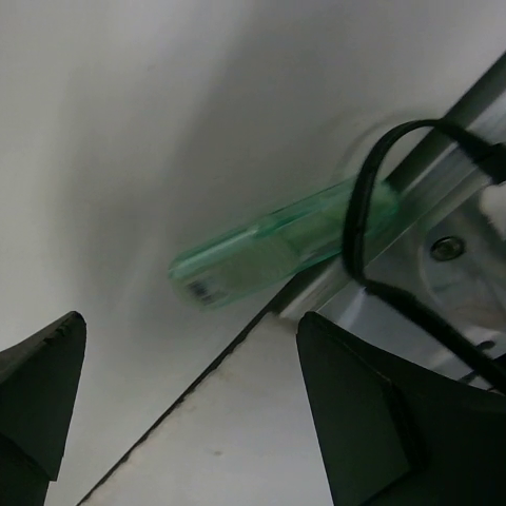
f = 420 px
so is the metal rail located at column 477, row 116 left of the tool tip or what no
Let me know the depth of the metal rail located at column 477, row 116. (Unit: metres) 0.116 m
